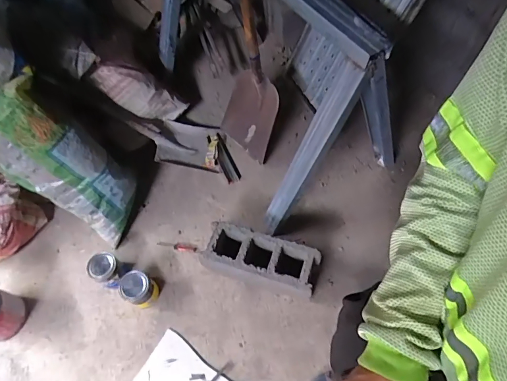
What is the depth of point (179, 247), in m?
1.427
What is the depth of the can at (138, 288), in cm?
130.7
